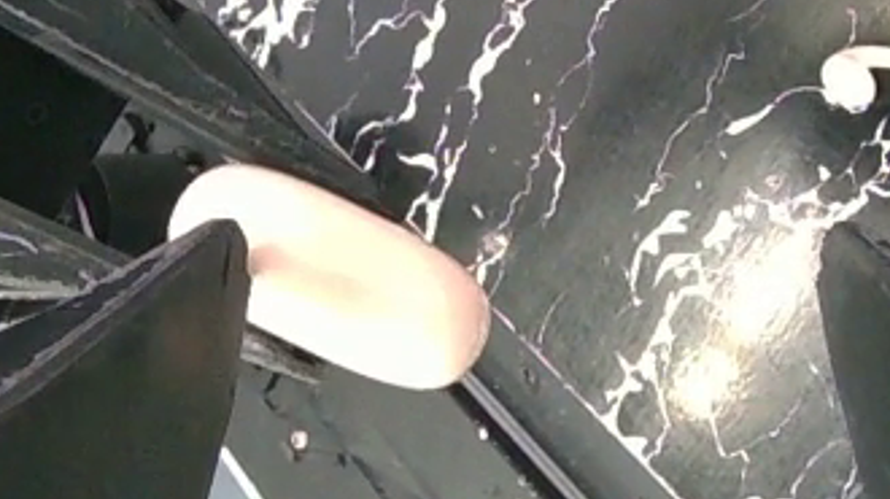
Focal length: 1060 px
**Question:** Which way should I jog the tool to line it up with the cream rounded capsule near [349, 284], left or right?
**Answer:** The answer is left.

